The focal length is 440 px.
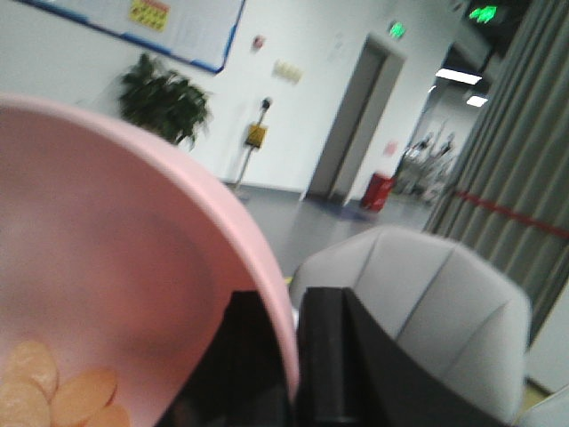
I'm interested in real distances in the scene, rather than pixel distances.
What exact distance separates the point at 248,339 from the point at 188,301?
0.067 metres

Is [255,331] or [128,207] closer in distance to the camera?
[255,331]

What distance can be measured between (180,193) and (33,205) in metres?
0.054

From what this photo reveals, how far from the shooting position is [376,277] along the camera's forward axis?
38.37 inches

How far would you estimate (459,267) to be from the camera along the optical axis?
3.032ft

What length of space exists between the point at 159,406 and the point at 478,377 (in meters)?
0.755

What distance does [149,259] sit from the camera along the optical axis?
15.6 cm

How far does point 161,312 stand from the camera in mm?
161

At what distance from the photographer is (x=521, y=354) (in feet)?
2.476

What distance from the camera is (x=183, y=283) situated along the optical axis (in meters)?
0.156

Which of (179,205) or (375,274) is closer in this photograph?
(179,205)

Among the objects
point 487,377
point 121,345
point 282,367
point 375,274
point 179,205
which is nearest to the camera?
point 282,367

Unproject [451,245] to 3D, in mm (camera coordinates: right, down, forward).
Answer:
(374, 93, 974)

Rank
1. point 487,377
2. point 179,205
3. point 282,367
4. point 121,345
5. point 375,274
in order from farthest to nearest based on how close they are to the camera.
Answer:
point 375,274
point 487,377
point 121,345
point 179,205
point 282,367

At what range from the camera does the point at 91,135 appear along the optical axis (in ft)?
0.399

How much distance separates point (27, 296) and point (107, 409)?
4.8 cm

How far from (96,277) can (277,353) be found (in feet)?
0.314

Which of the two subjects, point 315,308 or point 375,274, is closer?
point 315,308

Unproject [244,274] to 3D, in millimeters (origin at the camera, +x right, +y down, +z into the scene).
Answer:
(-12, 22, 138)

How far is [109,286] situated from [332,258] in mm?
835

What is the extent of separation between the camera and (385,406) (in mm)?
69

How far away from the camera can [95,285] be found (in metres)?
0.161

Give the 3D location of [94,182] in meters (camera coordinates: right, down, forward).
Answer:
(-0.060, -0.007, 0.142)
